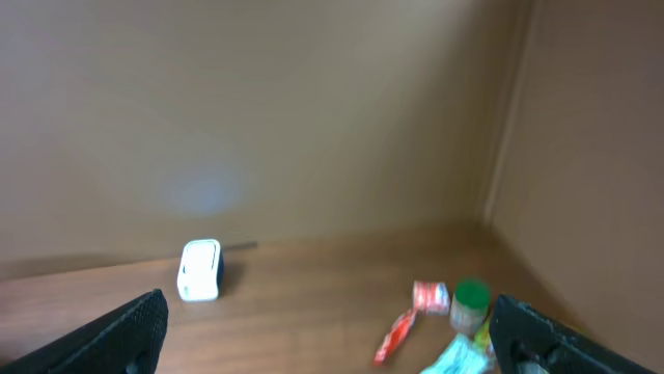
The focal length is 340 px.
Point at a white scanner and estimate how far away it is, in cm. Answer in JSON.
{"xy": [201, 254], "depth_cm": 80.8}
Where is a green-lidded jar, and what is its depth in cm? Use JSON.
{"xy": [471, 300], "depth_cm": 66.2}
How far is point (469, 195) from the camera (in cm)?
98.2
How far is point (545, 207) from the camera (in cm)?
78.2
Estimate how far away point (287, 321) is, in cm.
72.9
